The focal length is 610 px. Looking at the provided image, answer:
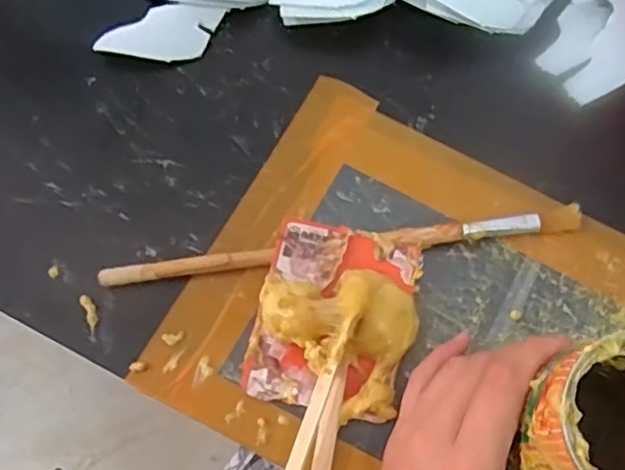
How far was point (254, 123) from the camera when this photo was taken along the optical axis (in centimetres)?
38.9

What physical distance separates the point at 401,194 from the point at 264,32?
0.481 ft

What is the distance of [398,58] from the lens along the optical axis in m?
0.40

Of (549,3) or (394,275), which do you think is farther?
(549,3)

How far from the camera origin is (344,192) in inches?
14.51

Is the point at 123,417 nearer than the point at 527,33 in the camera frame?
No

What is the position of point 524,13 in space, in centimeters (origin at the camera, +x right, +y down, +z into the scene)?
(13.7, -14.1, 39.0)

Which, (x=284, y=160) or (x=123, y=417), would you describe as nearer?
(x=284, y=160)

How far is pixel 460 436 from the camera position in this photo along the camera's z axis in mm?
240

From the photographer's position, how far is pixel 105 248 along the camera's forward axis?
0.36 m

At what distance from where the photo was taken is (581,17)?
1.296 feet

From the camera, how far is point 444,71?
398mm

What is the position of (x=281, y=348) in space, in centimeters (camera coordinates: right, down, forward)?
(-1.6, 6.2, 32.6)

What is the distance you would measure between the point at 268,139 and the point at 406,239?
4.31 inches

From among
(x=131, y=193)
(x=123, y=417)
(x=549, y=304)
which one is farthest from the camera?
(x=123, y=417)

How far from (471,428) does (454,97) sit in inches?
8.91

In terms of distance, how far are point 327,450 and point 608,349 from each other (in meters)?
0.16

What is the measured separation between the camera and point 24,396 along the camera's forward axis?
1.06m

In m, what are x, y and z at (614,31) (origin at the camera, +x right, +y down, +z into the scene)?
(0.200, -0.134, 0.395)

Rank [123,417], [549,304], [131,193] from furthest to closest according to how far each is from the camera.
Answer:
[123,417] > [131,193] > [549,304]

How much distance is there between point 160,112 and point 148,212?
6.8 cm

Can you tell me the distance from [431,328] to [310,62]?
7.57 inches

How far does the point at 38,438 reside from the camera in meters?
1.04
